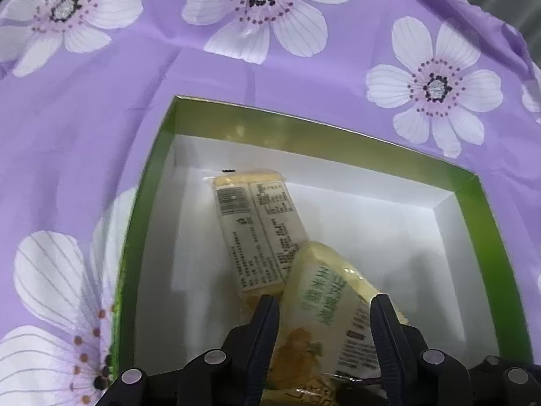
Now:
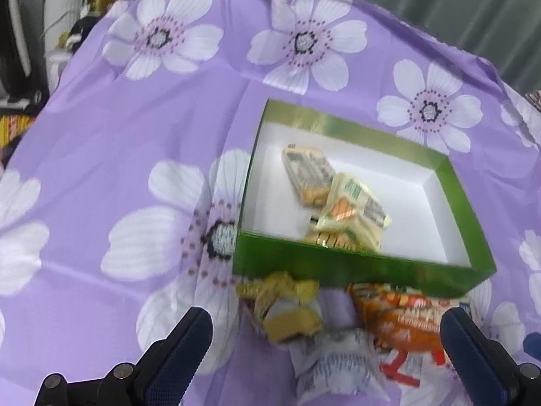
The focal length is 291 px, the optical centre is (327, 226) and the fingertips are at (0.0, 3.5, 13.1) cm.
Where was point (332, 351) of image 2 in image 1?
out of view
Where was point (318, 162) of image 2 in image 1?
[272, 208]
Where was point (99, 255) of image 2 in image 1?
out of view
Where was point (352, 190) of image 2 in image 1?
[326, 292]
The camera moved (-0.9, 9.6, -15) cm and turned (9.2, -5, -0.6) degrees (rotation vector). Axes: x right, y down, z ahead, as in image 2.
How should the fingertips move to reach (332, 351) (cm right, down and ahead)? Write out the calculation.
In image 1: out of view, so can't triangulate
Estimated depth ≈ 19.8 cm
Right of the camera ≈ 0.4 cm
Down from the camera ≈ 9.0 cm
Offset = (right, down, depth) - fingertips = (0.4, 9.0, 19.8) - (0.0, 3.5, 13.1) = (0.4, 5.5, 6.7) cm
Between the fingers? no
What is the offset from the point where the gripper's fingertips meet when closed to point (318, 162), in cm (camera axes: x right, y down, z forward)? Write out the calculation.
In image 1: (272, 208)
Lens distortion: small
Without the rotation = (272, 208) rotated by (-9.2, 5, 0.6) degrees = (298, 254)
Parallax in y = 254 - 162 = 92 px
Pixels from centre = 254 - 226 = 28 px
Depth = (focal length · move down - pixels from centre · move ahead) / parallax = (291 · 9.6 - 28 · (-15)) / 92 = (2793.6 - (-420)) / 92 = 3213.6 / 92 = 34.9 cm
Right of the camera = (x - centre x) · depth / focal length = (318 - 327) · 34.9 / 291 = -1.1 cm
Down from the camera = (y - centre y) · depth / focal length = (162 - 226) · 34.9 / 291 = -7.7 cm
Offset = (right, down, depth) - fingertips = (-1.1, -7.7, 34.9) - (0.0, 3.5, 13.1) = (-1.1, -11.2, 21.8) cm
Between the fingers? no
